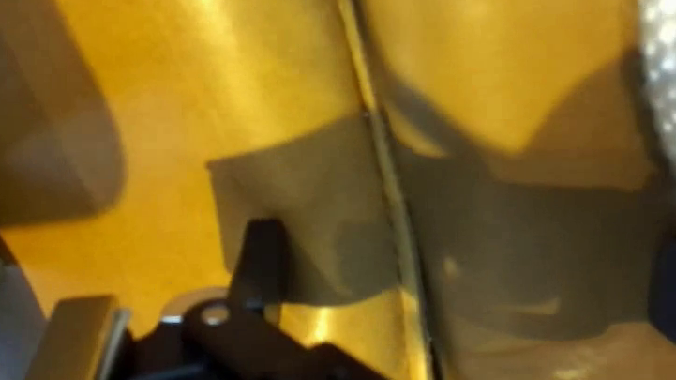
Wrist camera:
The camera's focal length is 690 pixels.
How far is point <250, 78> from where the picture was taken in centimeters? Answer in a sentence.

The camera is 14.7cm from point <250, 78>.

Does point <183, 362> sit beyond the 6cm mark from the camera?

Yes.

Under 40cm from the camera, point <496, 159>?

Yes.

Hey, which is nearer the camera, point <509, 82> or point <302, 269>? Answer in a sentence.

That would be point <509, 82>.

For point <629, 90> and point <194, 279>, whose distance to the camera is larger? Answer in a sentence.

Point <194, 279> is farther.

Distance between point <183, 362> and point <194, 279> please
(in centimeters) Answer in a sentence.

It's about 7.5cm.

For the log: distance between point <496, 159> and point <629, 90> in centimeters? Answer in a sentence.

I get 3.0cm.

